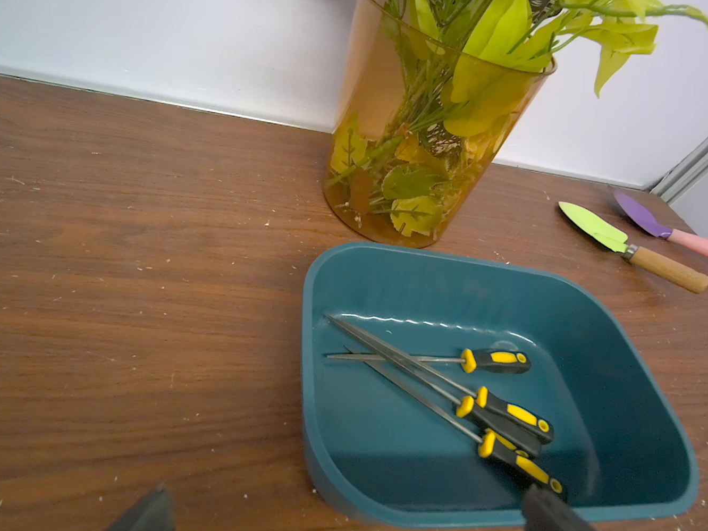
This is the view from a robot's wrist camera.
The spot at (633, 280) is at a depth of 18.6 inches.
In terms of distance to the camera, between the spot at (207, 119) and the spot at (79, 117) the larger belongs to the spot at (207, 119).
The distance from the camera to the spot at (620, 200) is 23.1 inches.
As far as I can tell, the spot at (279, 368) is 9.6 inches from the camera.
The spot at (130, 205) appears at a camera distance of 11.9 inches.
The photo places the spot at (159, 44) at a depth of 15.6 inches.
